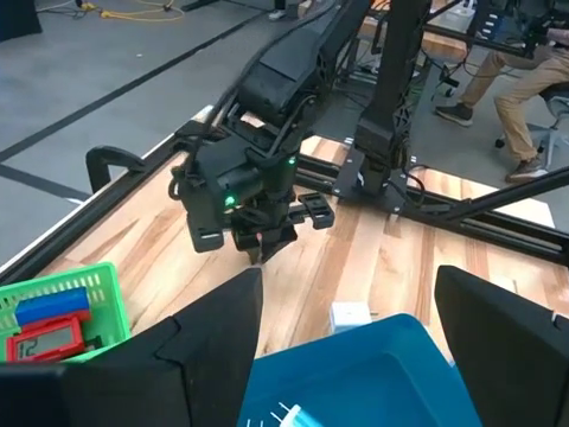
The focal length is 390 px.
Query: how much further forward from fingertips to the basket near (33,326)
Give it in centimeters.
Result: 23
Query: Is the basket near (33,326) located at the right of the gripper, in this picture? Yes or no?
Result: no
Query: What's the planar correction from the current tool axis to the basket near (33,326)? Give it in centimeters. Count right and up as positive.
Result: (-30, -18)
